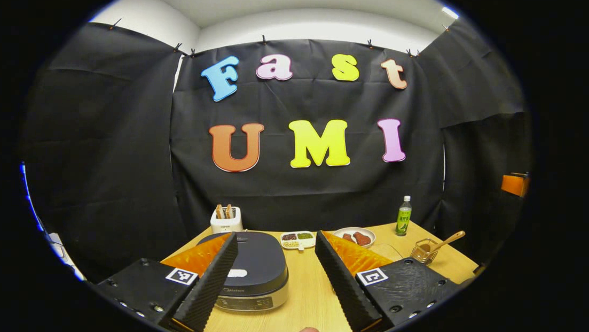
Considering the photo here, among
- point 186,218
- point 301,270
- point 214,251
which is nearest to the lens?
point 214,251

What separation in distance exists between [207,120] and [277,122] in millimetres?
422

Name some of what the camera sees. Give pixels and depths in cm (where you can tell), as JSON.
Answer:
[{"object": "closed rice cooker", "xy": [257, 271]}, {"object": "wooden table", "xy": [305, 298]}, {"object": "green bottle", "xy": [403, 216], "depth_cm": 59.0}, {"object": "chopstick holder", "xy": [424, 251]}]

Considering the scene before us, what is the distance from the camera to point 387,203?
0.911 meters

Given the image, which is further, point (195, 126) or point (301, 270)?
point (195, 126)

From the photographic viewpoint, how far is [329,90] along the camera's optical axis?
36.00 inches

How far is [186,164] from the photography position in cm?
82.3

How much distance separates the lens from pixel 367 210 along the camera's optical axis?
0.914 metres

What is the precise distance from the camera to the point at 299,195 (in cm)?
90.0

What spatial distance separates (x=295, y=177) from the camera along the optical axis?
0.904 m

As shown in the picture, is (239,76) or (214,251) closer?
(214,251)

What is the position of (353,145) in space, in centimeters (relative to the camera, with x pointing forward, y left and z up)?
(92.4, -34.0, 13.2)

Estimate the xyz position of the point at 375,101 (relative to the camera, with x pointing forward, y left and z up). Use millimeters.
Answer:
(913, -515, 452)

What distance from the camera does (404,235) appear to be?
0.584 metres

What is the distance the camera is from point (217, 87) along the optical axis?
878 mm

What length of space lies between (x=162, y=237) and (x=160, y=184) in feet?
1.186

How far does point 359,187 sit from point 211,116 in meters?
0.974

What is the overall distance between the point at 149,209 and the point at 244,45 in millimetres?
1343
